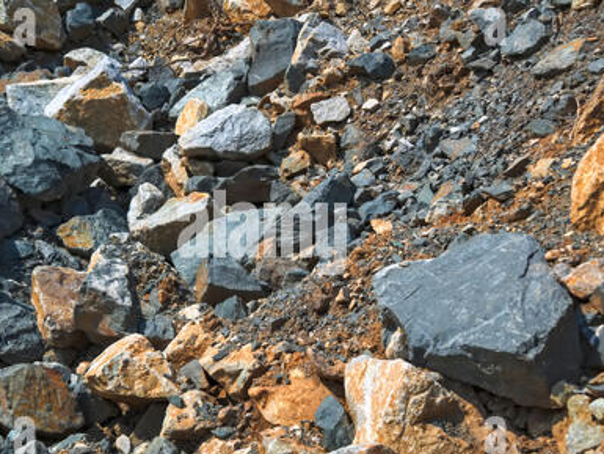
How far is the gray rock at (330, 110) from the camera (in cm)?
606.2
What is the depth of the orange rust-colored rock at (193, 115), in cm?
652.0
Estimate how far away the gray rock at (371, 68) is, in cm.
613.7
